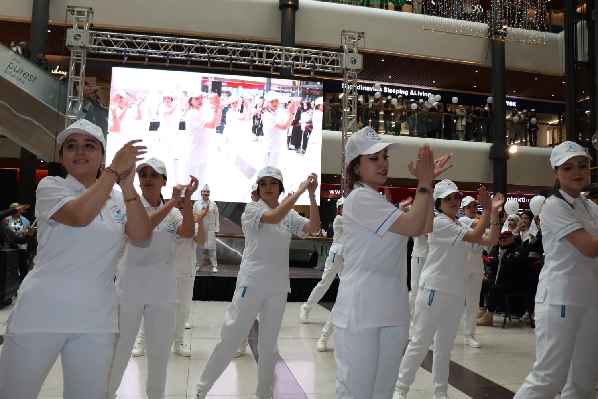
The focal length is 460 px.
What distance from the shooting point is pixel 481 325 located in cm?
693

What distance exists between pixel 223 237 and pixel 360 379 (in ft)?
33.8

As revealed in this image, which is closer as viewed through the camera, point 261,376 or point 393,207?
point 393,207

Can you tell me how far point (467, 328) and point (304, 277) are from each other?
3887 millimetres

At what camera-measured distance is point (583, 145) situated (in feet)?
25.0

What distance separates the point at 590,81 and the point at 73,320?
28.7ft

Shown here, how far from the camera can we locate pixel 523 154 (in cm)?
1578

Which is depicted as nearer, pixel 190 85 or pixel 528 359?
pixel 528 359

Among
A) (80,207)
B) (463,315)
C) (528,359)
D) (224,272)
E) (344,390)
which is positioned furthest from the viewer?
(224,272)

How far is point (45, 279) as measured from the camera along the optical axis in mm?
1821

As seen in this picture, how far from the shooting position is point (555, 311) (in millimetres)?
2629

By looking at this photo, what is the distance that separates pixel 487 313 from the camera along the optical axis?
691cm

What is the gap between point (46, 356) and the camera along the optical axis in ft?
5.86

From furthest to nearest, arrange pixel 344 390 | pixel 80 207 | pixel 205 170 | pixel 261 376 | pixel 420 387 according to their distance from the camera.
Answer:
pixel 205 170 > pixel 420 387 > pixel 261 376 > pixel 344 390 > pixel 80 207

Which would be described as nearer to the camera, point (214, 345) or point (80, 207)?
point (80, 207)

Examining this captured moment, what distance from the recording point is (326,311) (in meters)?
7.76

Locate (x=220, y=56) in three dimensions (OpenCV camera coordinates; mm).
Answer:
(-1730, -3148, 10234)

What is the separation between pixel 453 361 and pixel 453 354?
0.98ft

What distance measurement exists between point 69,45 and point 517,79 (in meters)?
14.6

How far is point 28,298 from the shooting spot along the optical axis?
1795 mm

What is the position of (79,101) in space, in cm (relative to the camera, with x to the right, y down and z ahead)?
(-450, -201, 950)

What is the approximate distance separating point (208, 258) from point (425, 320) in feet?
28.6

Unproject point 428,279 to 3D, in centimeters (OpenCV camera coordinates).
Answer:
(100, 61, 355)
